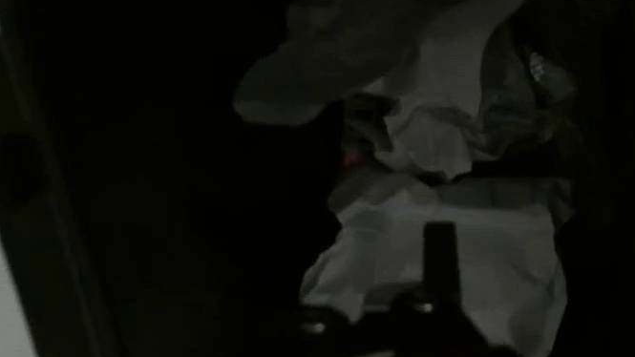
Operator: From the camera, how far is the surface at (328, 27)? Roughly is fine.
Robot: 21 cm
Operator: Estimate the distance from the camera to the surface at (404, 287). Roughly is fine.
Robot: 21 cm
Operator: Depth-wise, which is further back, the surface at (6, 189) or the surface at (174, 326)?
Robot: The surface at (174, 326)
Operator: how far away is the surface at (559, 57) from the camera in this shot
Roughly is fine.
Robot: 24 cm
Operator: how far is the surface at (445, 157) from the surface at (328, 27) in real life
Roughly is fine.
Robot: 5 cm
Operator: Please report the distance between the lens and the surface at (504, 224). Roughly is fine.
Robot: 21 cm
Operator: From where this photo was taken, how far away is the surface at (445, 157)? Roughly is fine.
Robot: 22 cm
